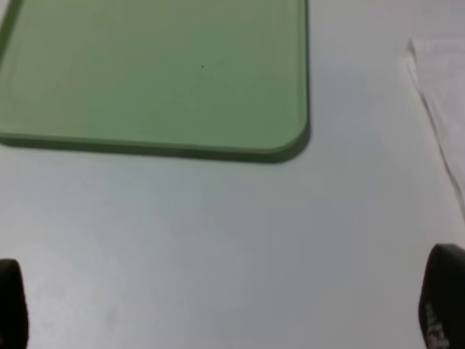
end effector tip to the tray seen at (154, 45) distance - 31.2 cm
